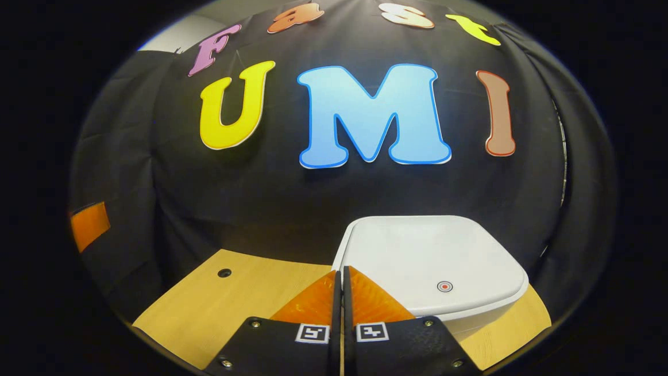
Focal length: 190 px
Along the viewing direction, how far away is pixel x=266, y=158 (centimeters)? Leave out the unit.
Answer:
48.7
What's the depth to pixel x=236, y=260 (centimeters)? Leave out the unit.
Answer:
59.7
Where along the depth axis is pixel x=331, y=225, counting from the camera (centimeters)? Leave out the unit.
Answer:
51.1
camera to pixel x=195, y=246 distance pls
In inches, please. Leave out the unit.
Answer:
23.7
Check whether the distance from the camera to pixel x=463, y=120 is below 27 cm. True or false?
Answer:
false
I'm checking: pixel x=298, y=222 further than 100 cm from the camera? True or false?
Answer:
false
